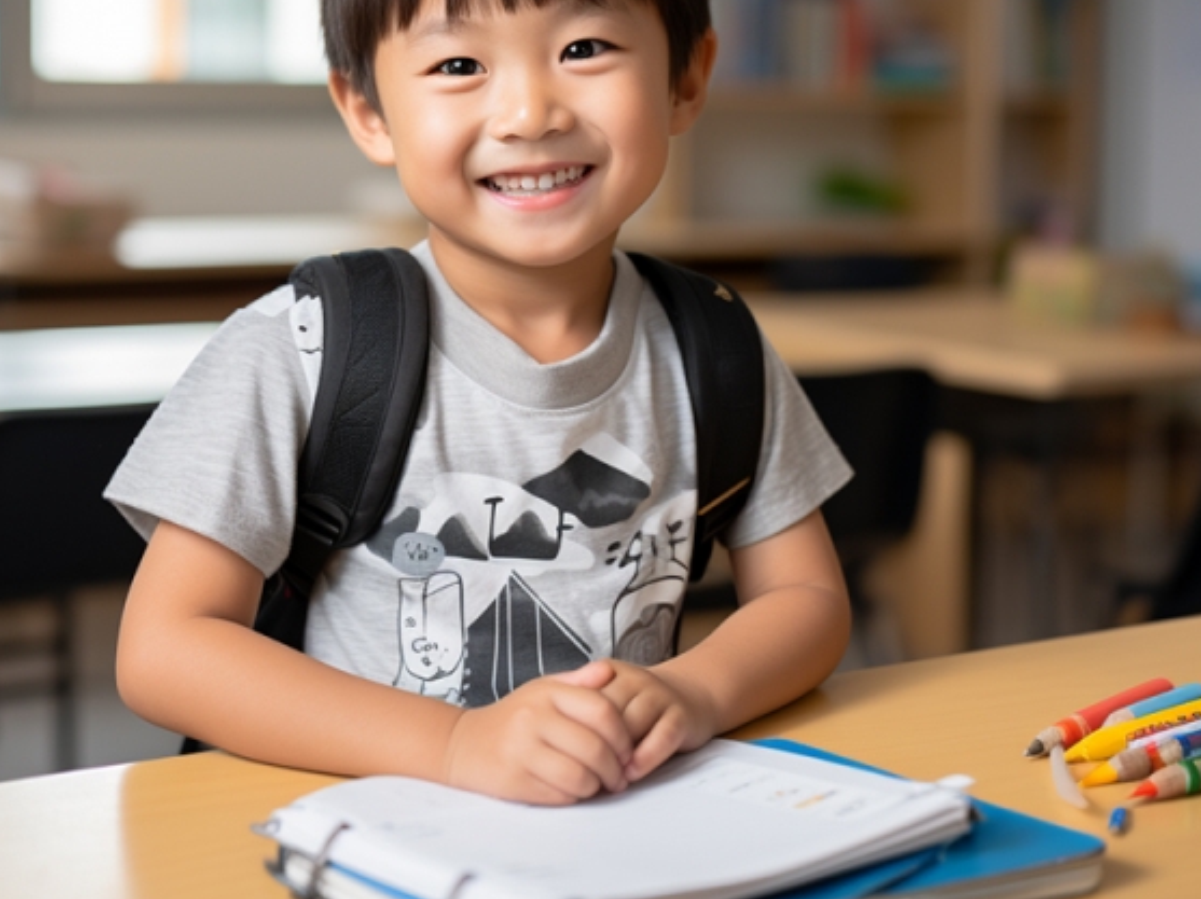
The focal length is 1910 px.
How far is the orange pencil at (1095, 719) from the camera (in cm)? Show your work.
Edges: (1025, 754), (1162, 677)
Actual size parallel to the image plane: about 7.6 cm
Size in the image = sqrt((1162 - 1025)^2 + (754 - 677)^2) = 157 px
Depth = focal length * actual size / size in the image = 1910 * 7.6 / 157 = 92.5 cm
